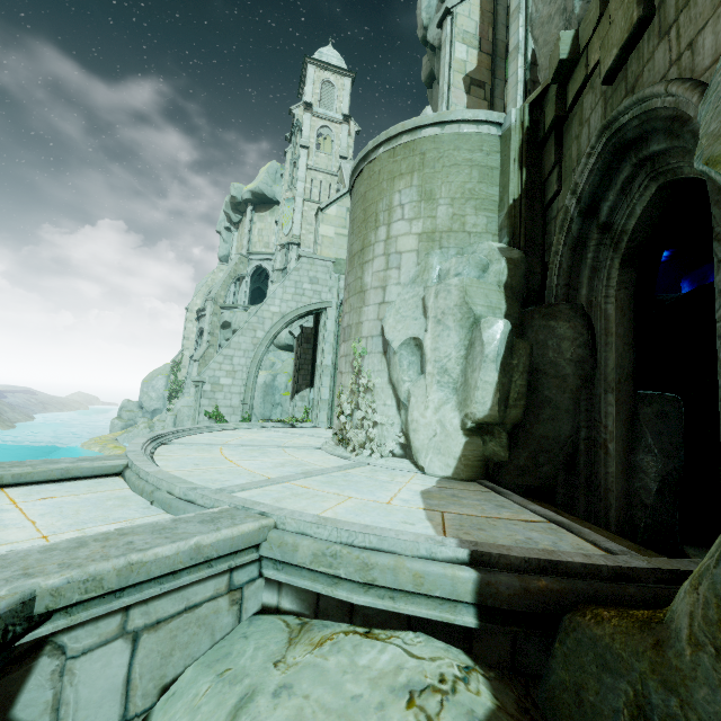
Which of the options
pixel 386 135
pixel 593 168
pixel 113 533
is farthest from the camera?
pixel 386 135

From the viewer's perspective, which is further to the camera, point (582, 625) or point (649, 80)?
point (649, 80)

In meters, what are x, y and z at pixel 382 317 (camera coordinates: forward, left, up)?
(8.27, -0.50, 1.00)

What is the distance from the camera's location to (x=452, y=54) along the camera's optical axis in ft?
47.2

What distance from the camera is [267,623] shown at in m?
3.20

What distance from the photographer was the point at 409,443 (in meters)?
7.53

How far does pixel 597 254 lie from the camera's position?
6.29m

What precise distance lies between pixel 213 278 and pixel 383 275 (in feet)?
132

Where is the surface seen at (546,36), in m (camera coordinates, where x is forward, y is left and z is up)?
(7.41, -3.83, 6.66)

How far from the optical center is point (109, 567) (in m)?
2.38

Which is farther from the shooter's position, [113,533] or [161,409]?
[161,409]

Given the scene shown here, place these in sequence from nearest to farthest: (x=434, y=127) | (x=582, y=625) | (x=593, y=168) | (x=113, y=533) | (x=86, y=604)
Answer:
(x=86, y=604) < (x=582, y=625) < (x=113, y=533) < (x=593, y=168) < (x=434, y=127)

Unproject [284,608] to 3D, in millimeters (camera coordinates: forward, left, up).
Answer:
(3357, 708, -2313)

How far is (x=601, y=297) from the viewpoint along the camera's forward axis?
6273mm

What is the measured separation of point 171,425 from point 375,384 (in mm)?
29036

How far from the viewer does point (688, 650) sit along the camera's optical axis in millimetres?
2033

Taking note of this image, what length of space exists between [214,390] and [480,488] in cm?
1167

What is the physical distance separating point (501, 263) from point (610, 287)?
187 centimetres

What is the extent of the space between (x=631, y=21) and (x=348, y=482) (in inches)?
288

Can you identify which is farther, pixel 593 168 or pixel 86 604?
pixel 593 168

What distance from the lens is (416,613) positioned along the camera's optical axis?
295 cm

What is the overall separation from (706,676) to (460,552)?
1.47m

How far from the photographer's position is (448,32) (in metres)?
14.6
